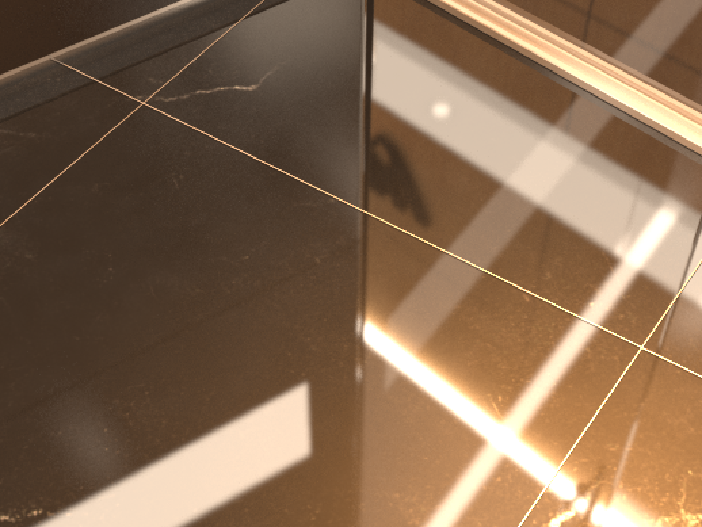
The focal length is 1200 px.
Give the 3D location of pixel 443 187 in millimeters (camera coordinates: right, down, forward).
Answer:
(157, -130, 2092)

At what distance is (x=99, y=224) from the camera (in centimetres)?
203

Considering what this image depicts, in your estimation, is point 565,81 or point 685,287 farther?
point 565,81

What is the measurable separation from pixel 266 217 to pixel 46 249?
1.24 ft

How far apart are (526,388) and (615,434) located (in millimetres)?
142

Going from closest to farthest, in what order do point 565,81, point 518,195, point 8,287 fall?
point 8,287
point 518,195
point 565,81

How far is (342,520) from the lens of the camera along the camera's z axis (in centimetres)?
167

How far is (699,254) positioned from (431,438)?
1.86 feet

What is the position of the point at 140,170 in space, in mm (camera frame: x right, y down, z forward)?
(-376, -167, 2118)

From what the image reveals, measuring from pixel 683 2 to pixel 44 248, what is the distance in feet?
3.73

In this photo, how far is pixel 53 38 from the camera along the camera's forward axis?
87.7 inches

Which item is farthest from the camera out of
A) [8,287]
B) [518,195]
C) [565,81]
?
[565,81]

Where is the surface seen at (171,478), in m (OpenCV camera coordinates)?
(-0.26, 0.31, 1.71)

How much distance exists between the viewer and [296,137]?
2.17m

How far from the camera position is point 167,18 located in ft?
7.89

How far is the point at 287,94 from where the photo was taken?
2.25 meters

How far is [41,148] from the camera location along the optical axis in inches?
84.8

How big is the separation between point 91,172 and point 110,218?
12 cm

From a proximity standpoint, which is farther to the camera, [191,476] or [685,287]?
[685,287]

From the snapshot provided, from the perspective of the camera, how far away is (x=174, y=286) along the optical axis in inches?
76.4

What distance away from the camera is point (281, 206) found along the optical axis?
2060mm

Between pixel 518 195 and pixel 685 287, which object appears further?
pixel 518 195

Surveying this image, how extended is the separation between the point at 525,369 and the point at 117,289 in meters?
0.66
